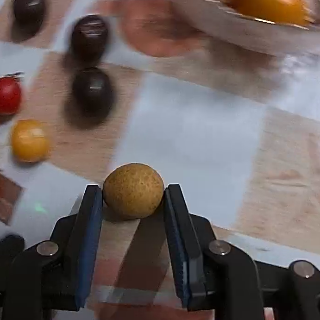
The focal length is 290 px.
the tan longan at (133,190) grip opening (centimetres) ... 2.6
